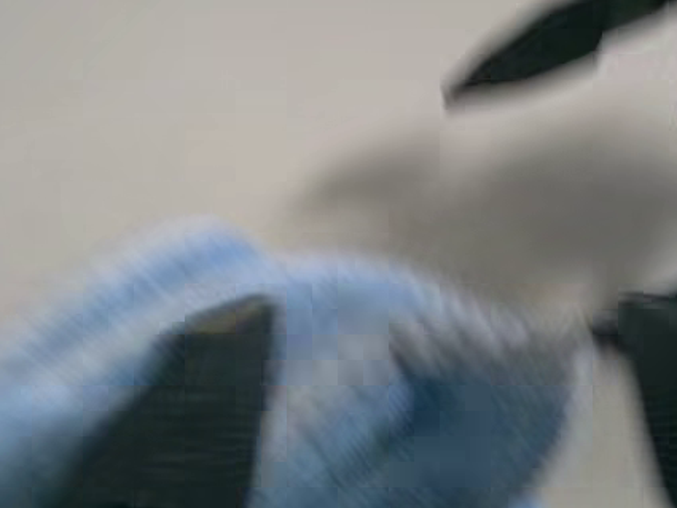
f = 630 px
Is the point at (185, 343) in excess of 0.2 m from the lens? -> No
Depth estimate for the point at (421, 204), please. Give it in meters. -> 0.213 m
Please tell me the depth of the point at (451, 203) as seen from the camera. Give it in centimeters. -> 21.5 cm
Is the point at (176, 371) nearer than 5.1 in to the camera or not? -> Yes
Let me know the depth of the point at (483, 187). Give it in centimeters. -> 22.1 cm
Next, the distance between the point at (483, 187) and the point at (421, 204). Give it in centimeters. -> 2.5 cm
